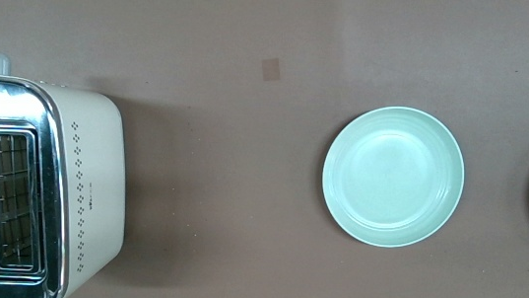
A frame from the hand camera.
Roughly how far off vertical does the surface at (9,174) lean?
25°.
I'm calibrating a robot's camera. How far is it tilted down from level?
86°.
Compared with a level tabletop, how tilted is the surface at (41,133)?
4°.
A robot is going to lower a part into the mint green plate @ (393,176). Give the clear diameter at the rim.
7.2 inches.
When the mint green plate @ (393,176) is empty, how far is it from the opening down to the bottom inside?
0.5 inches.
